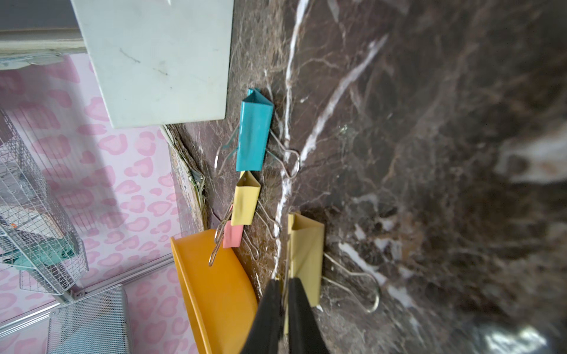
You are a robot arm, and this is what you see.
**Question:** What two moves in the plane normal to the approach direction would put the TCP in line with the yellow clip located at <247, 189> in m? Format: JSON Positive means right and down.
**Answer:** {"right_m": -0.029, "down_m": -0.007}

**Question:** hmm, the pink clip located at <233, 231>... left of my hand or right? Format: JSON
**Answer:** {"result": "left"}

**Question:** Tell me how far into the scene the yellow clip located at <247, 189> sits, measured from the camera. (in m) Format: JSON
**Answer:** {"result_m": 0.162}

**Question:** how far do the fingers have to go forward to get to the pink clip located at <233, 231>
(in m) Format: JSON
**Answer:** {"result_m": 0.106}

